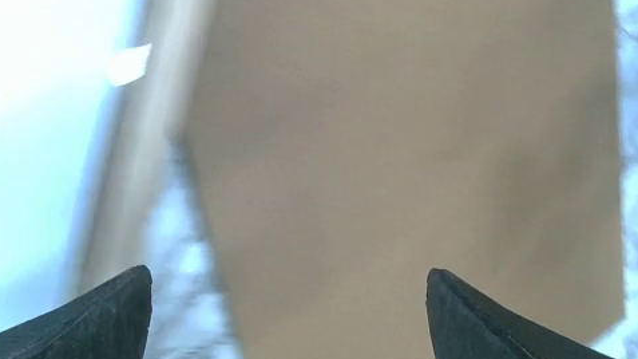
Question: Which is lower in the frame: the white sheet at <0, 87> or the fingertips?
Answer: The fingertips.

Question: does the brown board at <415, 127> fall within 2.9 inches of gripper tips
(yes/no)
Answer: No.

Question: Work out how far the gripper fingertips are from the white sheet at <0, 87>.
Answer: Approx. 4.8 inches.

